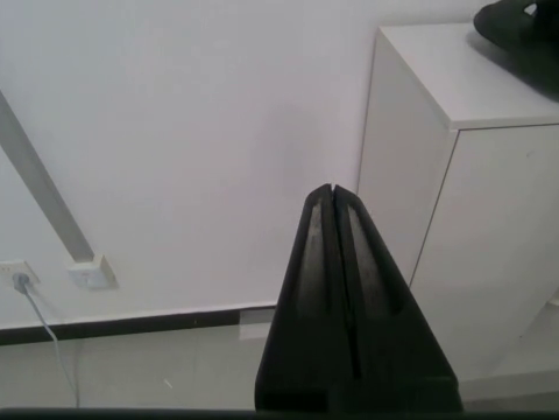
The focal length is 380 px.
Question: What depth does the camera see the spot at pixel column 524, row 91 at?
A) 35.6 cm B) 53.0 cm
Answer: A) 35.6 cm

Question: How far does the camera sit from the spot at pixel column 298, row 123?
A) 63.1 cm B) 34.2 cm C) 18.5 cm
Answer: A) 63.1 cm

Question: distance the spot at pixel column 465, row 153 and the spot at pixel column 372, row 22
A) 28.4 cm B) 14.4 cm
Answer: A) 28.4 cm

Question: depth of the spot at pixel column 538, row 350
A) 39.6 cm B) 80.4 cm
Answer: B) 80.4 cm

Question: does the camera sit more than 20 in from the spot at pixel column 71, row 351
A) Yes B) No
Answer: A) Yes

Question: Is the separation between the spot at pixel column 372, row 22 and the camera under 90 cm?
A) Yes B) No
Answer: A) Yes

